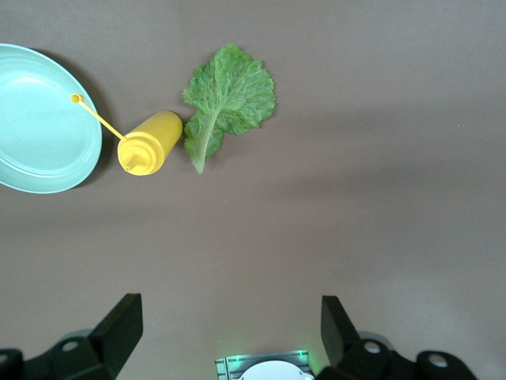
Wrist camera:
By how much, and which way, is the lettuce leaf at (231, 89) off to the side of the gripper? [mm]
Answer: Left by 19 mm.
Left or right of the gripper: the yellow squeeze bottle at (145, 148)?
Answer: Left.
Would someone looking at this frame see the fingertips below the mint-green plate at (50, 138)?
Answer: Yes.
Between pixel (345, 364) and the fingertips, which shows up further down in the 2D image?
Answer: Pixel (345, 364).
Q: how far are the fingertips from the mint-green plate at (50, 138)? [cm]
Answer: Approx. 41.6 cm.
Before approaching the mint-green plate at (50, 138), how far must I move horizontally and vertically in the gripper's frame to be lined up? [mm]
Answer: Left by 281 mm, up by 104 mm.
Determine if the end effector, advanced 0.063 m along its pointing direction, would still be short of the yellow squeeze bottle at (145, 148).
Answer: Yes.
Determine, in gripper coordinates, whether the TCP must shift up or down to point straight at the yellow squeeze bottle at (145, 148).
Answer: Up.
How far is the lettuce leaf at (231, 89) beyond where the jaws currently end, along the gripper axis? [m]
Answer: Approx. 0.268 m.
